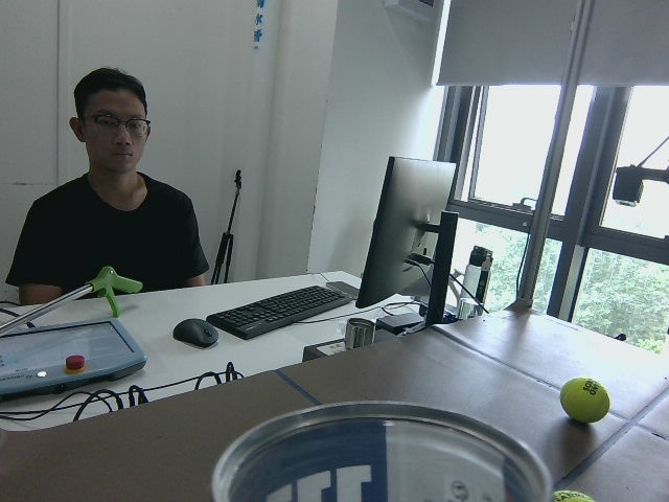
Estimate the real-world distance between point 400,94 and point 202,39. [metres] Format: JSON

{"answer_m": 1.072}

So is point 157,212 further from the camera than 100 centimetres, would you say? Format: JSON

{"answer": true}

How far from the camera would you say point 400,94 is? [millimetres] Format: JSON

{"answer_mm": 2624}

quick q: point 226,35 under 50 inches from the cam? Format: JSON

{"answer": false}

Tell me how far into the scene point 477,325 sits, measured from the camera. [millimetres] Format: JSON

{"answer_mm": 1093}

